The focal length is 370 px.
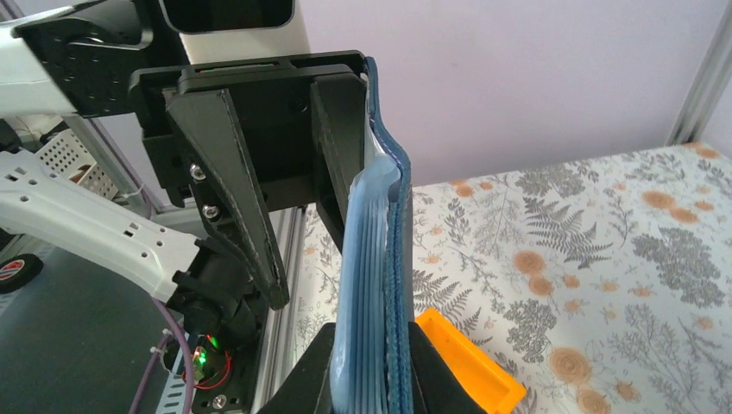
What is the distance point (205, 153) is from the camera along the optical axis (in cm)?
11.8

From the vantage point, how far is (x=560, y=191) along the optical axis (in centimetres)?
60.3

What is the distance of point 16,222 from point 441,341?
42.0 cm

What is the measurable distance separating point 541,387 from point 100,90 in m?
0.466

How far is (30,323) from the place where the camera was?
0.571 metres

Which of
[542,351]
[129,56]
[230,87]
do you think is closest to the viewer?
[230,87]

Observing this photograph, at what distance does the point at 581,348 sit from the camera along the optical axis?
0.413 metres

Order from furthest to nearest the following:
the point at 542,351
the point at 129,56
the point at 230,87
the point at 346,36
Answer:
the point at 346,36 > the point at 542,351 > the point at 129,56 > the point at 230,87

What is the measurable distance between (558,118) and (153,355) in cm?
72.6

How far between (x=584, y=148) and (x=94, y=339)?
0.867 metres

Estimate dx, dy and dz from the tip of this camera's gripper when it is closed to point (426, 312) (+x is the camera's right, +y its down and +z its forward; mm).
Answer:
(60, 74, 294)

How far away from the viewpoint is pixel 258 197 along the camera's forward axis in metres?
0.116

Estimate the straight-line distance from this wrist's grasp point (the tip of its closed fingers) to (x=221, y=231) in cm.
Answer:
8.4

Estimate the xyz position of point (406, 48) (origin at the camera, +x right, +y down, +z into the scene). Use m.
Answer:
(0.058, -0.242, 0.554)

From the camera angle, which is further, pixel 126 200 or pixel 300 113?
pixel 126 200

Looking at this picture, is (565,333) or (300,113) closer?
(300,113)

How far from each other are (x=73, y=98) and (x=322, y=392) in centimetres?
26.6

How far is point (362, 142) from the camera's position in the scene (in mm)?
132

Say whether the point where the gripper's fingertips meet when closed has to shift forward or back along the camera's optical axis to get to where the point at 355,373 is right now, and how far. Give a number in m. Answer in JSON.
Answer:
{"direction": "back", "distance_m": 0.032}

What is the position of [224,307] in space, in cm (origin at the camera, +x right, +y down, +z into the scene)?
(-15.3, 10.4, 39.7)

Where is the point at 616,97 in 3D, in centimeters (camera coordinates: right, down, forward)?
(42.2, -19.1, 62.2)

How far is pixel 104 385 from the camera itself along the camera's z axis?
471 mm

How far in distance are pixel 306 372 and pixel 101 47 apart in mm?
225

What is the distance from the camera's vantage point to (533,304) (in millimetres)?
463

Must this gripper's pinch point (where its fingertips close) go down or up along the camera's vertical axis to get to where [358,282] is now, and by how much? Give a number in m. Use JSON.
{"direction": "up", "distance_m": 0.020}

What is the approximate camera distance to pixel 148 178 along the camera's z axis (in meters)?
0.690

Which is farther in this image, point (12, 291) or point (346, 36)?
point (12, 291)
